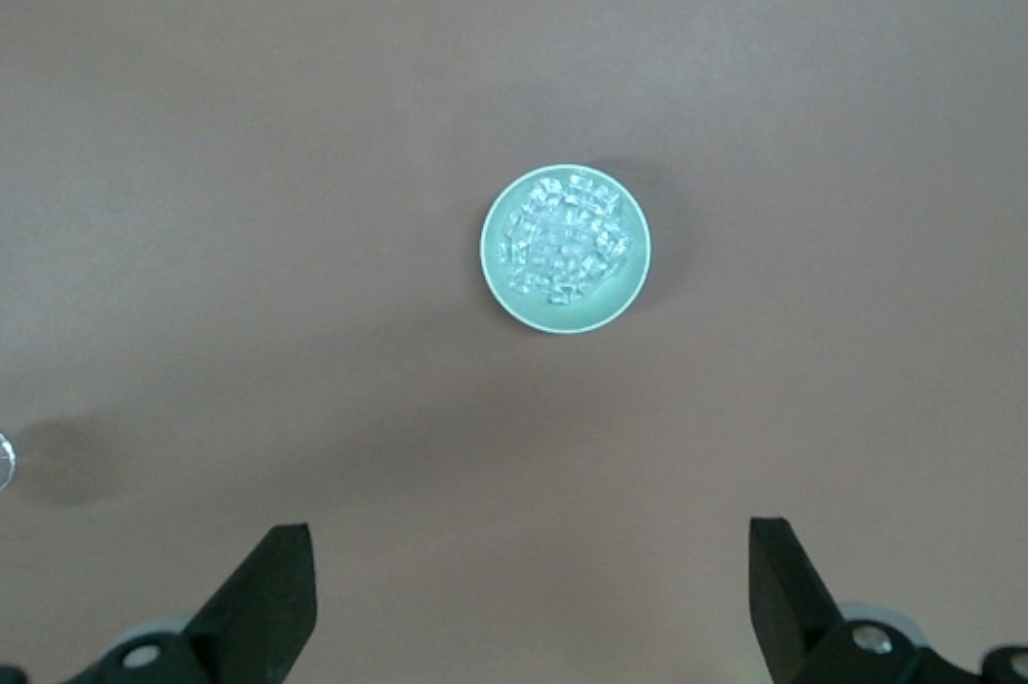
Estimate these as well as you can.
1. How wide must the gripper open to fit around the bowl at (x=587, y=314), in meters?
0.14
